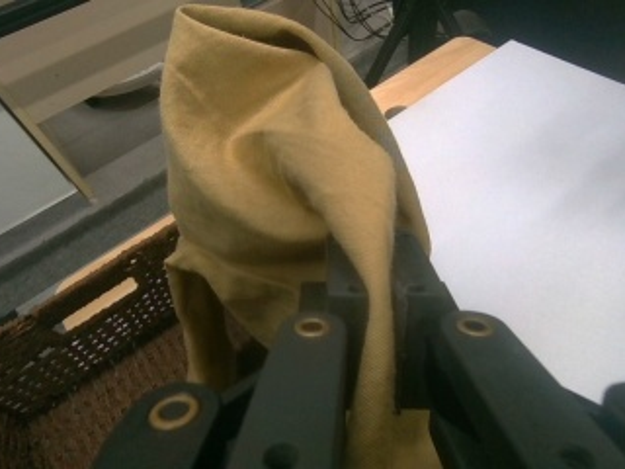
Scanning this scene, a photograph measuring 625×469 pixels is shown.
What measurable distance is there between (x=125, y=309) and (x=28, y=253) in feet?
3.94

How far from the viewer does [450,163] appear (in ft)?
1.84

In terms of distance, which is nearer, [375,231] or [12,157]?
[375,231]

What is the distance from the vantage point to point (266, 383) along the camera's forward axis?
6.0cm

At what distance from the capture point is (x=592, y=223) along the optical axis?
0.47 metres

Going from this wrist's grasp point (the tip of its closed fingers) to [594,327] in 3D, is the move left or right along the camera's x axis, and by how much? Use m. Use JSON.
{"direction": "right", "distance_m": 0.263}

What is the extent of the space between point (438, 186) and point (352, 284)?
48.2 centimetres

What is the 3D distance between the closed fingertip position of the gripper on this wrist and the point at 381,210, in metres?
0.02

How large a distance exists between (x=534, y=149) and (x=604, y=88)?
172 millimetres

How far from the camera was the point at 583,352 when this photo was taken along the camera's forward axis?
0.39 meters

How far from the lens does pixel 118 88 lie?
1734 millimetres

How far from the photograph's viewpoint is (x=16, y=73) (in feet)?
3.84

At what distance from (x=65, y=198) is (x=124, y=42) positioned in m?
0.55

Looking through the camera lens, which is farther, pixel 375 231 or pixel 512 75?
pixel 512 75

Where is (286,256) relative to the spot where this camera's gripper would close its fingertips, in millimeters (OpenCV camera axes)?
(-20, -1, 14)

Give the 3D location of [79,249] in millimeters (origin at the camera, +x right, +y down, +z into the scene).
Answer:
(-742, 46, 1359)

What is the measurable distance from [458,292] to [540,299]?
81 mm

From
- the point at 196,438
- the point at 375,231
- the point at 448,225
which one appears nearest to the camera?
the point at 196,438

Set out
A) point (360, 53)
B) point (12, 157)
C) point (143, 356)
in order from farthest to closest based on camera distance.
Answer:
point (360, 53) → point (12, 157) → point (143, 356)

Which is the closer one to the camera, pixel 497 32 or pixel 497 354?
pixel 497 354

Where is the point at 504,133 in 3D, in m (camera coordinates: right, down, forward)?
(0.266, -0.139, 0.578)

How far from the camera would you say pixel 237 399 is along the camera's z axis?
0.07 metres

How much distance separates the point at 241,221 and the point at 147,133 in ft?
5.62

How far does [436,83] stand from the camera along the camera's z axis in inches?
27.15

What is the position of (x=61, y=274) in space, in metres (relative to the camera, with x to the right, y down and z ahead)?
(-0.765, 0.122, 1.304)

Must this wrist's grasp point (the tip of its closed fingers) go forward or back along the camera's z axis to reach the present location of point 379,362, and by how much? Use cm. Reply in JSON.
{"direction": "back", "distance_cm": 3.3}

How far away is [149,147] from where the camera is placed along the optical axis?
63.48 inches
